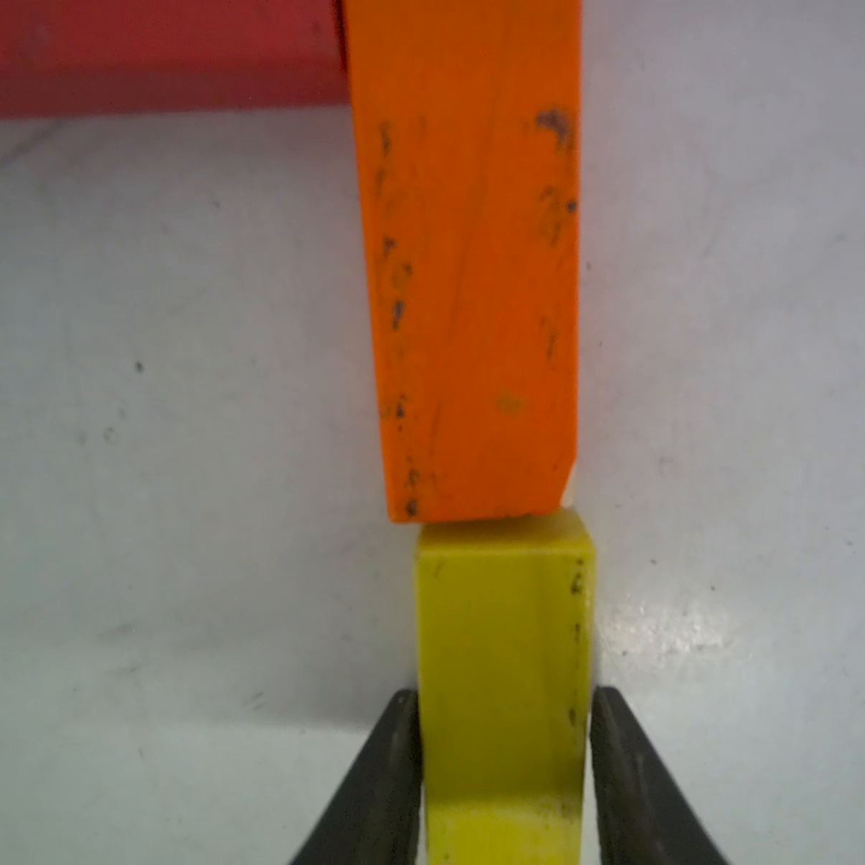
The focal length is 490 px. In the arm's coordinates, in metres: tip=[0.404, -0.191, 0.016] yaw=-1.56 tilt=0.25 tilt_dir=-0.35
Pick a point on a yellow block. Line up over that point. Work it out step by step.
Yellow block: at (503, 615)
Spot straight below the gripper: (496, 709)
Gap right in the image ≈ 0.000 m
Gap up in the image ≈ 0.029 m
Image right, in the arm's axes = (cos(yaw), sin(yaw)) = (cos(-1.56), sin(-1.56)) = (0.011, -1.000)
Image up, in the arm's axes = (-sin(yaw), cos(yaw)) = (1.000, 0.011)
Move = gap right × image right + gap up × image up = 0.000 × (0.011, -1.000) + 0.029 × (1.000, 0.011) = (0.029, 0.000) m
Target = tip + move = (0.404, -0.191) + (0.029, 0.000) = (0.433, -0.191) m
Distance to move = √(0.029² + 0.000²) = 0.029 m
Lined up before moving (within 0.02 m)? 0.029 ≥ 0.02, so no
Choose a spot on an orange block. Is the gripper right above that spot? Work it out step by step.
Orange block: at (473, 261)
Spot straight below the gripper: (496, 709)
Gap right in the image ≈ -0.004 m
Gap up in the image ≈ 0.077 m
Image right, in the arm's axes = (cos(yaw), sin(yaw)) = (cos(-1.56), sin(-1.56)) = (0.011, -1.000)
Image up, in the arm's axes = (-sin(yaw), cos(yaw)) = (1.000, 0.011)
Move = gap right × image right + gap up × image up = -0.004 × (0.011, -1.000) + 0.077 × (1.000, 0.011) = (0.077, 0.005) m
Target = tip + move = (0.404, -0.191) + (0.077, 0.005) = (0.481, -0.186) m
Distance to move = √(0.077² + 0.005²) = 0.077 m
Lined up (within 0.02 m)? 0.077 ≥ 0.02, so no
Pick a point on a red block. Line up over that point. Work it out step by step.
Red block: at (63, 54)
Spot straight below the gripper: (496, 709)
Gap right in the image ≈ -0.047 m
Gap up in the image ≈ 0.097 m
Image right, in the arm's axes = (cos(yaw), sin(yaw)) = (cos(-1.56), sin(-1.56)) = (0.011, -1.000)
Image up, in the arm's axes = (-sin(yaw), cos(yaw)) = (1.000, 0.011)
Move = gap right × image right + gap up × image up = -0.047 × (0.011, -1.000) + 0.097 × (1.000, 0.011) = (0.096, 0.048) m
Target = tip + move = (0.404, -0.191) + (0.096, 0.048) = (0.500, -0.143) m
Distance to move = √(0.096² + 0.048²) = 0.107 m
Lined up before moving (within 0.02 m)? 0.107 ≥ 0.02, so no
